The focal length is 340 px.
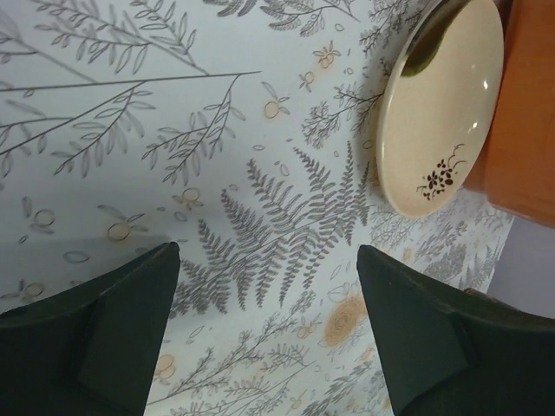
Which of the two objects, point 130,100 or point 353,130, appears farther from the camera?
point 353,130

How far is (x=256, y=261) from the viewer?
0.191 metres

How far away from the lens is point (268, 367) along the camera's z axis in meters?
0.234

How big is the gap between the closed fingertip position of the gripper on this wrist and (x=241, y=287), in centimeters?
5.1

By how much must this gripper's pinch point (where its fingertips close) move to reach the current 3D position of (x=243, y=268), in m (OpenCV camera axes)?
(-0.014, 0.013, 0.038)

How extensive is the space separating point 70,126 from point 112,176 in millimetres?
22

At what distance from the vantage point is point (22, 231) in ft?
0.382

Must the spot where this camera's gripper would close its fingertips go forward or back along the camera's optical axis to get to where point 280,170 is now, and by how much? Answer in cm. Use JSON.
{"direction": "forward", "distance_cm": 3.1}

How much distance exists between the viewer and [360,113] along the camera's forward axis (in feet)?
0.671

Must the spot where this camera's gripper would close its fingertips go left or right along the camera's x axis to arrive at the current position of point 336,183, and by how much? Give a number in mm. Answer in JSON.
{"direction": "right", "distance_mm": 42}

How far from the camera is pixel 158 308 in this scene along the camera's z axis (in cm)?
12.5

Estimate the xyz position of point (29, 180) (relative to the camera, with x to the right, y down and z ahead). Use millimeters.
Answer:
(-81, -10, 113)

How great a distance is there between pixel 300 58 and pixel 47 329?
0.150 meters

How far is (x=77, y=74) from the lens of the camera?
0.364 feet

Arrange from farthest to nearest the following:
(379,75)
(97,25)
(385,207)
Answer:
(385,207)
(379,75)
(97,25)

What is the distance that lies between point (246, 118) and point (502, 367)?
0.131 metres

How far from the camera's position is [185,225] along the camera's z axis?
156mm

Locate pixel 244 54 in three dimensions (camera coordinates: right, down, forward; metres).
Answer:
(-0.011, -0.067, 0.145)

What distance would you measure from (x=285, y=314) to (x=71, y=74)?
0.178 meters

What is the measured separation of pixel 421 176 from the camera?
0.882ft

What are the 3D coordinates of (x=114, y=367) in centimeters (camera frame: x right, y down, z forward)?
(-4.2, 4.2, 9.0)

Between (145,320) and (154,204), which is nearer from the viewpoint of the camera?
(145,320)

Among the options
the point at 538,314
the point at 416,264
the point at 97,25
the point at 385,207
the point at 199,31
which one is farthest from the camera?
the point at 538,314

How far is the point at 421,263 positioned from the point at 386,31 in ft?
0.738

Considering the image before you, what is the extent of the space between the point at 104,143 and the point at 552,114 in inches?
11.50

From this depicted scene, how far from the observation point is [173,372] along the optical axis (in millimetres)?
181
